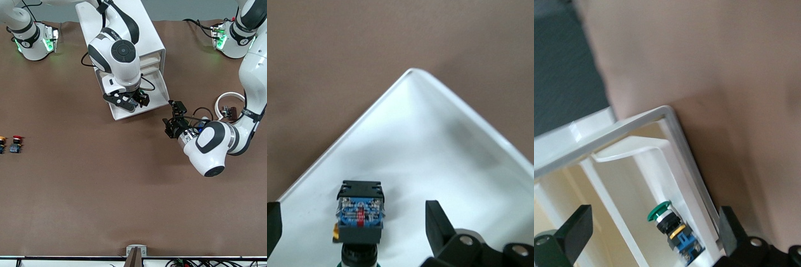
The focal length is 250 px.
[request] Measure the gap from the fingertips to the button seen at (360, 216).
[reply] approximately 2 centimetres
